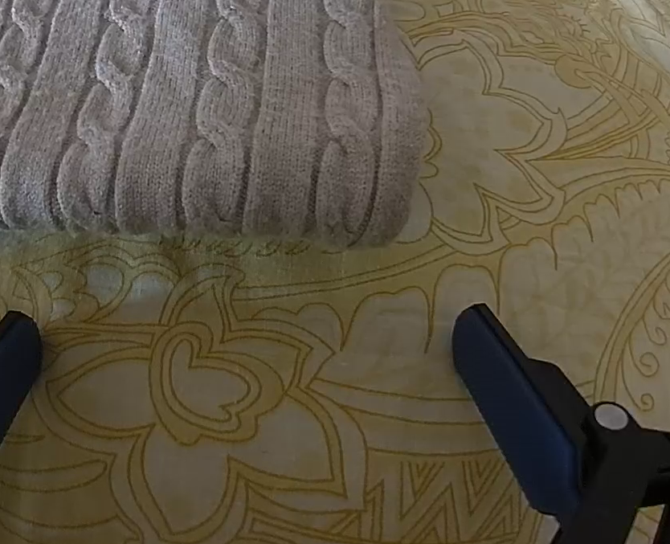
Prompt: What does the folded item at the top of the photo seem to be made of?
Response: It seems to be made of soft knitted yarn, such as wool.

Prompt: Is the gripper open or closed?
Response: It is open.

Prompt: Which is closer to where the photo was taken from, the yellow patterned bedspread @ (531, 150) or the point at (92, 210)?
Response: The point at (92, 210).

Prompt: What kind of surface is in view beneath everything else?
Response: It is a yellow fabric, like a bedspread, printed with large flowers and swirling outlines.

Prompt: So how far away from us is the point at (277, 4) in this picture?
Response: 4.4 inches.

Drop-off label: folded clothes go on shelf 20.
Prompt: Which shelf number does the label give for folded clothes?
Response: The label says folded clothes go on shelf 20.

